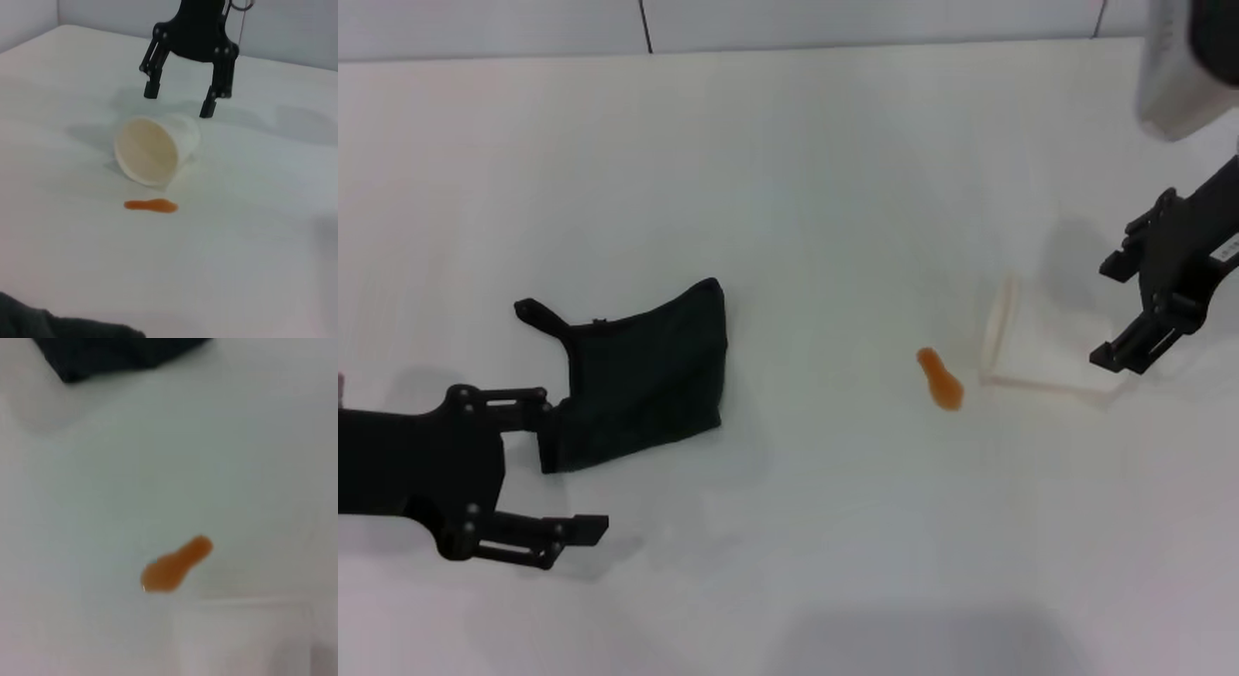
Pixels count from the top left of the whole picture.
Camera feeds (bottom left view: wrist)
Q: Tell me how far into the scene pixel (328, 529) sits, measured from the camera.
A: Approximately 29.9 cm.
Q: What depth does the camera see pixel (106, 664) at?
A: Approximately 25.9 cm.
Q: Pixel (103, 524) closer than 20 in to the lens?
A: Yes.
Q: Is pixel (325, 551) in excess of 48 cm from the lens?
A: No.
